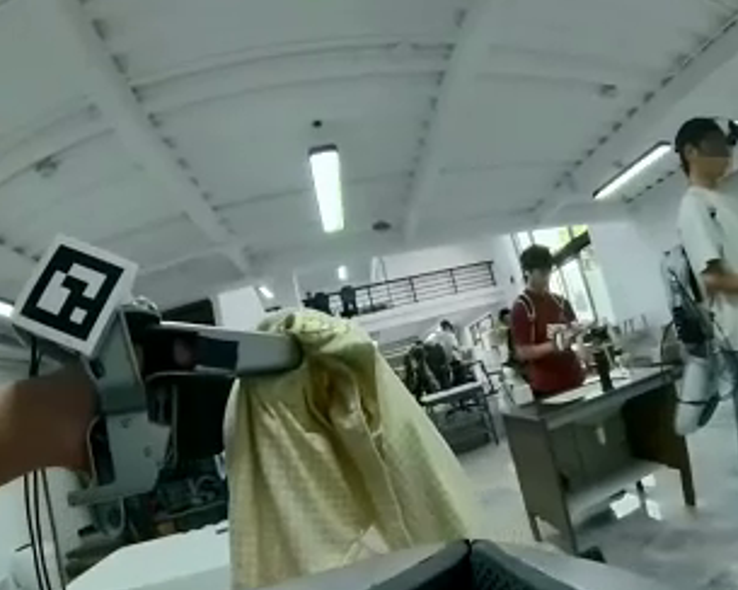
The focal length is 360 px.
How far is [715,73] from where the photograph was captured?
1.82m

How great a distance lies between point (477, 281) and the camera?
15.905 ft

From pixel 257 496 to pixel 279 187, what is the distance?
128.54 inches

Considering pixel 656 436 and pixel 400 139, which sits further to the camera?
pixel 400 139

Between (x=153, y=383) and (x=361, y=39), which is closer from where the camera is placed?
(x=153, y=383)

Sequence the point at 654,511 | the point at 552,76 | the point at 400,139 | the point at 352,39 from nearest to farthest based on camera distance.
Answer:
the point at 654,511, the point at 352,39, the point at 552,76, the point at 400,139

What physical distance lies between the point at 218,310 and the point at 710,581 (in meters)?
5.04

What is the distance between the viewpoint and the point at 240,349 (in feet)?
0.82

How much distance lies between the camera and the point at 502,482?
2.47 metres

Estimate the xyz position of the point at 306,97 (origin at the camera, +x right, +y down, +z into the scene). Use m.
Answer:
(-0.437, -1.248, 2.336)

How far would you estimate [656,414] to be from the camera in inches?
53.02

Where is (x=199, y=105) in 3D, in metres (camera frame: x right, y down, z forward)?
(-1.051, -1.147, 2.186)

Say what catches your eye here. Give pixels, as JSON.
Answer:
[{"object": "lifted garment", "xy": [330, 455]}]

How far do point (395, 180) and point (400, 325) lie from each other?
6.553 ft

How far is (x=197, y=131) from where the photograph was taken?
7.851 ft

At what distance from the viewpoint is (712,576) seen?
65.5 centimetres

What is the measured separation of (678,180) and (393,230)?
356.6 cm

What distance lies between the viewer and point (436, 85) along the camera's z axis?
2.38 meters
